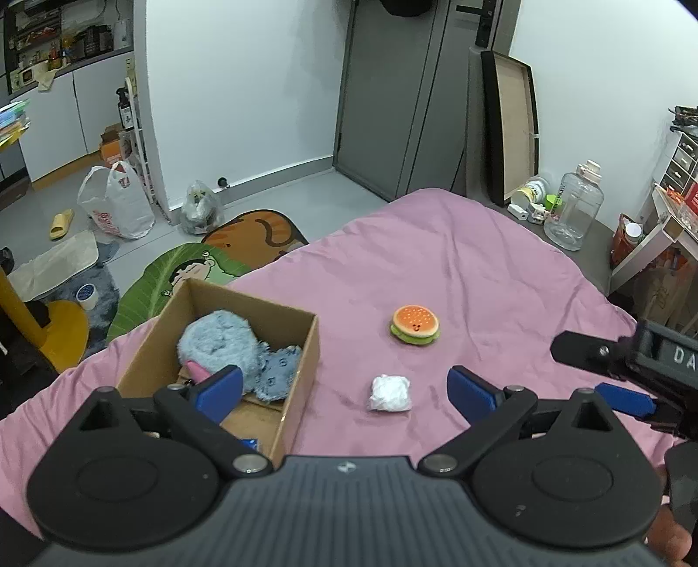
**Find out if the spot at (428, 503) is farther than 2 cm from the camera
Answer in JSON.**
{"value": true}

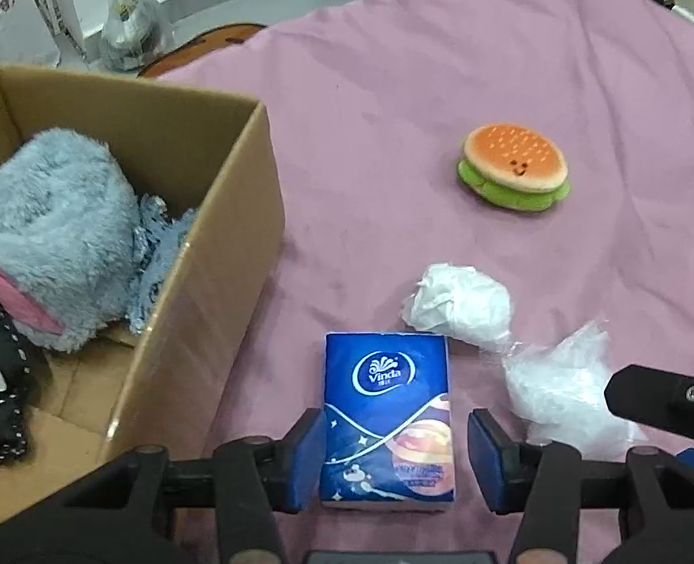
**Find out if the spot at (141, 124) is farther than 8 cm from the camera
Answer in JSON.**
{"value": true}

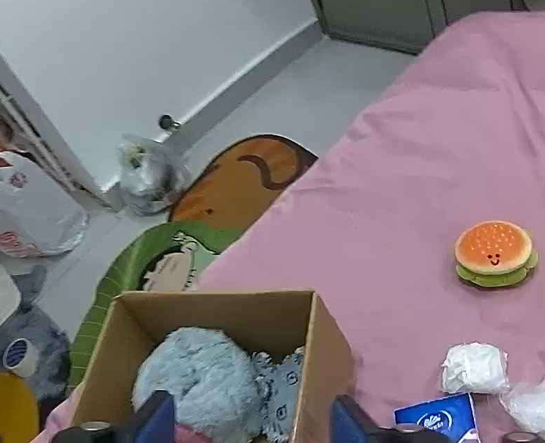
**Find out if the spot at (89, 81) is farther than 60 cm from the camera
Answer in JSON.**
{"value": true}

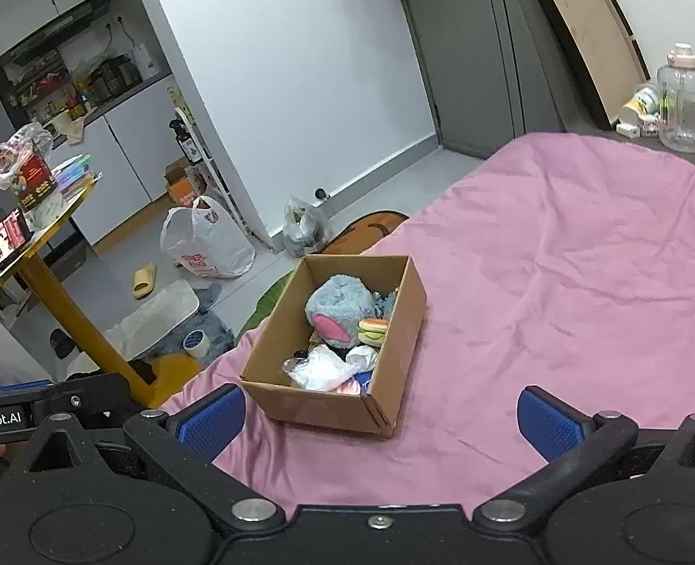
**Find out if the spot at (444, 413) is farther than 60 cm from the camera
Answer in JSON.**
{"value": false}

